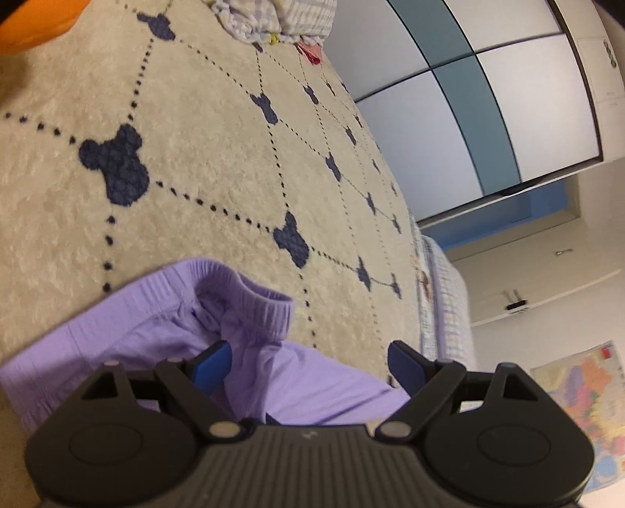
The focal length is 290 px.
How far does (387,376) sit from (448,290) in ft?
2.836

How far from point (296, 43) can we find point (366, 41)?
92.3 cm

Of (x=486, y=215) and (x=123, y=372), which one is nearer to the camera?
(x=123, y=372)

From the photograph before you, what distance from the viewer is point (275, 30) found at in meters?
0.479

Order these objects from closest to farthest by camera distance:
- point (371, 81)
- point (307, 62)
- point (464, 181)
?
point (307, 62)
point (371, 81)
point (464, 181)

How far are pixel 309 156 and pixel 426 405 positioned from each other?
46.1 centimetres

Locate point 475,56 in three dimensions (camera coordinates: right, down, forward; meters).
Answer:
(0.940, -1.242, 1.105)

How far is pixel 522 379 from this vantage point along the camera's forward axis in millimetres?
76

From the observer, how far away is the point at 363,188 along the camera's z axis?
27.65 inches

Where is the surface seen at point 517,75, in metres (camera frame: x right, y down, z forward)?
(1.219, -1.171, 1.075)

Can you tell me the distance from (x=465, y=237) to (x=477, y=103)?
6.240ft

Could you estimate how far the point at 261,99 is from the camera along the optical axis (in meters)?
0.382

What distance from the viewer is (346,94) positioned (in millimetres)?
1043

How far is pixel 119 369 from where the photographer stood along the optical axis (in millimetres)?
81

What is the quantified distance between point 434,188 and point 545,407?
187.3 cm

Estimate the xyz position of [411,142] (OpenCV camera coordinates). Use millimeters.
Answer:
(606, -789, 1545)

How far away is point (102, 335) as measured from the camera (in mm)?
120

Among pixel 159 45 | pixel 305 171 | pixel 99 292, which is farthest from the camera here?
pixel 305 171

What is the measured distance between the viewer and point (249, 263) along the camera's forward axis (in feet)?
0.831

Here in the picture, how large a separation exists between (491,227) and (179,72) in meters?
3.342

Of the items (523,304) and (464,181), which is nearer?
(464,181)

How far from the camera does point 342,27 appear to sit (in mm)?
1194
